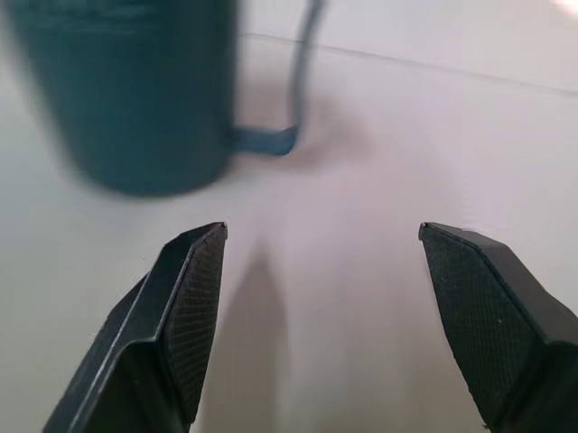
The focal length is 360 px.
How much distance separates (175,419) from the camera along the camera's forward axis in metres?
0.06

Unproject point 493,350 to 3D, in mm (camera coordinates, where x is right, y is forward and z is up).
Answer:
(39, 66, -25)

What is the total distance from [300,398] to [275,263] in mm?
40

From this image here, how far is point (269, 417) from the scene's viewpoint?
8.8 centimetres

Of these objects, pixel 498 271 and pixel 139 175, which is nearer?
pixel 498 271

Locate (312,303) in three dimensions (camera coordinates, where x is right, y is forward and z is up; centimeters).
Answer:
(0.8, 10.8, -2.6)

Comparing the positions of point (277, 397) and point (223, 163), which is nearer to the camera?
point (277, 397)

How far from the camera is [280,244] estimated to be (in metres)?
0.12

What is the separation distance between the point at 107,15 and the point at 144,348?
7.5 cm

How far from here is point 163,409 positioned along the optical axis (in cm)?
6.1

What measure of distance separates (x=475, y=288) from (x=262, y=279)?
0.199 ft

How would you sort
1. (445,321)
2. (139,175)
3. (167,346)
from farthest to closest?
(139,175)
(445,321)
(167,346)

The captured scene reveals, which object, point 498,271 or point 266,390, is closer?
point 498,271

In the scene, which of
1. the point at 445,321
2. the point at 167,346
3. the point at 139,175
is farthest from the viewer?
the point at 139,175

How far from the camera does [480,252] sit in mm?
73

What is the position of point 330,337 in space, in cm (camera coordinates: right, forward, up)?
(1.3, 10.2, -3.5)

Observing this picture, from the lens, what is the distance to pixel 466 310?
0.07m

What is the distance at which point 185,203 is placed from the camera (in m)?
0.13

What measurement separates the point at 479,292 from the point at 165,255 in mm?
63

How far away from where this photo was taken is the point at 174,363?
61 millimetres

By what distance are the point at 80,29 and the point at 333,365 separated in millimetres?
106

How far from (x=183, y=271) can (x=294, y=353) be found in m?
0.05

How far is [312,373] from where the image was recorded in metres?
0.10
